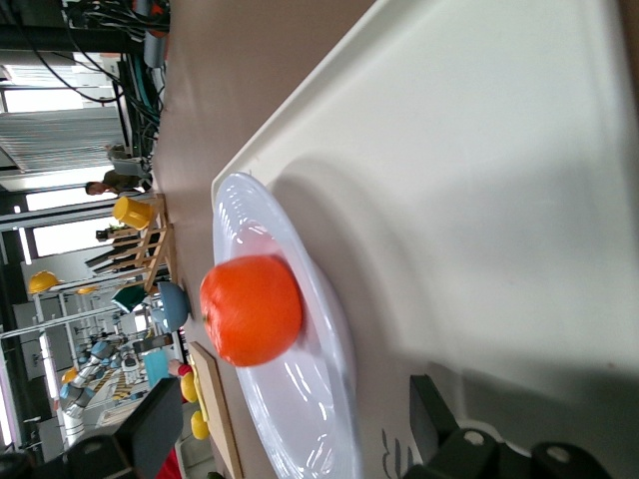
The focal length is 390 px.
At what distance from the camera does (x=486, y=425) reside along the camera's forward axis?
0.14 metres

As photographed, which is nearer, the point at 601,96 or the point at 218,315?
the point at 601,96

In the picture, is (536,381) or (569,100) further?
(536,381)

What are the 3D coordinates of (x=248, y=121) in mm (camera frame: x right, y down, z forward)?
(-59, -96, 308)

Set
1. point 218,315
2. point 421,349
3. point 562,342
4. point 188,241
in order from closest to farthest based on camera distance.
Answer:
point 562,342 < point 421,349 < point 218,315 < point 188,241

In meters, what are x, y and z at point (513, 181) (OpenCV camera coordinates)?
(0.053, -0.017, 0.107)

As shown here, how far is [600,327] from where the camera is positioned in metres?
0.09

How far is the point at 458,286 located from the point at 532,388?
38mm

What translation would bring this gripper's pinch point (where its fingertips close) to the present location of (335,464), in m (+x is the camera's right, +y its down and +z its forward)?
(0.018, 0.051, 0.025)

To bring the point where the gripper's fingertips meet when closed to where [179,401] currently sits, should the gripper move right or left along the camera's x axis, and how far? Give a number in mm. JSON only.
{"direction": "left", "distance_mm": 44}

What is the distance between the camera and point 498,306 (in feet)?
0.40

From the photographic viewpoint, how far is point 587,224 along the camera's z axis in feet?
0.30

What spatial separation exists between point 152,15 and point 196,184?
243mm

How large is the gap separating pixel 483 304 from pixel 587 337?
1.27 inches

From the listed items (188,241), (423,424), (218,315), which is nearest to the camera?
(423,424)

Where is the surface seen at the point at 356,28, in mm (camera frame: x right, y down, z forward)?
(13, -77, 139)

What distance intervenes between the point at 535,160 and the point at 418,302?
7.4cm

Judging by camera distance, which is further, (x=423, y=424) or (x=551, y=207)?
(x=423, y=424)

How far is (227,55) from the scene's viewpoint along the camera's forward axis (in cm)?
32.4

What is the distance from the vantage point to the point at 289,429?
29.6 centimetres

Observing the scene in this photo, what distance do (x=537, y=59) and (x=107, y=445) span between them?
0.493 ft

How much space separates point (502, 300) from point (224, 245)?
0.24 meters

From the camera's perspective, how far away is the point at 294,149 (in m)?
0.23

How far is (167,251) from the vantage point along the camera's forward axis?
1.02 m

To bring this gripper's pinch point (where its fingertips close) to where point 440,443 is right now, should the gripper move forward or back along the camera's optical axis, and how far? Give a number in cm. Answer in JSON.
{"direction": "back", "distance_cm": 5.2}

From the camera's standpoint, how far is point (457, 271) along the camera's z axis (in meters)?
0.13

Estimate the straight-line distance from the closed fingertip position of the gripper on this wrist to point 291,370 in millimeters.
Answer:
152
